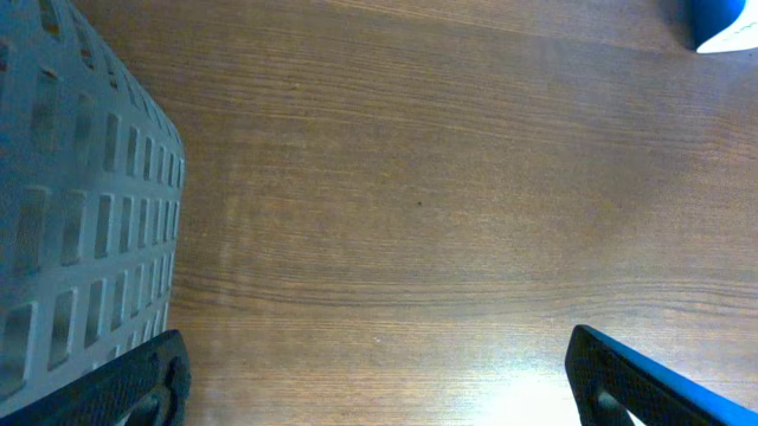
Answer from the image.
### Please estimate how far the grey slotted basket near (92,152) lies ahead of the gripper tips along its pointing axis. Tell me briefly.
That'd be 2.9 inches.

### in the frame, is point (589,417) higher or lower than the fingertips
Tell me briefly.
Point (589,417) is lower in the frame.

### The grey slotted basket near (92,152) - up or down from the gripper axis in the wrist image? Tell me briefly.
Up in the wrist-cam view.

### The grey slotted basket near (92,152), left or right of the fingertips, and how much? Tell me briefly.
Best guess: 4.4 inches to the left.

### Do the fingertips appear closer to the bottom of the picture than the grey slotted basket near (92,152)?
Yes.

